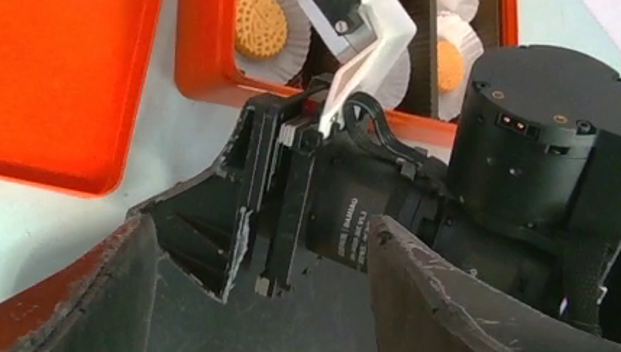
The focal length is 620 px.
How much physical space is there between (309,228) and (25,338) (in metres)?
0.219

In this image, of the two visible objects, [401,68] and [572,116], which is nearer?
[572,116]

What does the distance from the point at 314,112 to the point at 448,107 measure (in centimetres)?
31.2

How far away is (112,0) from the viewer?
0.360m

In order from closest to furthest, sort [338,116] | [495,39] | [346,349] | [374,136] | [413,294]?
[413,294]
[338,116]
[374,136]
[346,349]
[495,39]

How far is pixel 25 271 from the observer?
321mm

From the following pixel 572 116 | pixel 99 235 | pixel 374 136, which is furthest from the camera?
pixel 99 235

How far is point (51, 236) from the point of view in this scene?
331 millimetres

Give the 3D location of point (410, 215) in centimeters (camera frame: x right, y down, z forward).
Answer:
(4.2, 1.7, 27.3)

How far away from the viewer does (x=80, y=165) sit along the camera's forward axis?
34.3cm

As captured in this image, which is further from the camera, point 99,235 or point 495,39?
point 495,39

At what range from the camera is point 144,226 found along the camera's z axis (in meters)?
0.132

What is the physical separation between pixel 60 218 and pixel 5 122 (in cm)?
5.9

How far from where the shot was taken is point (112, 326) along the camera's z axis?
0.337 feet

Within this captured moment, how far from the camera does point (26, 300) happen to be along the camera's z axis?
0.298 ft

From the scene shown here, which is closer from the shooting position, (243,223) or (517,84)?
(517,84)

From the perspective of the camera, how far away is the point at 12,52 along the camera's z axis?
31.9 centimetres

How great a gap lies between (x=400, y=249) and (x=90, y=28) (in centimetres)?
29.1

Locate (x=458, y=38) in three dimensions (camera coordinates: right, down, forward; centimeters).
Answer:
(13.5, -12.7, 58.0)

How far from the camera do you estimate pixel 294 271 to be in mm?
297

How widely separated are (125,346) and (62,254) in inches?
9.72

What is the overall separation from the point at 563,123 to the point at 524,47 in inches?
1.80

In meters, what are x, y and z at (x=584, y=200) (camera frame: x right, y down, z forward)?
(0.095, 0.008, 0.225)
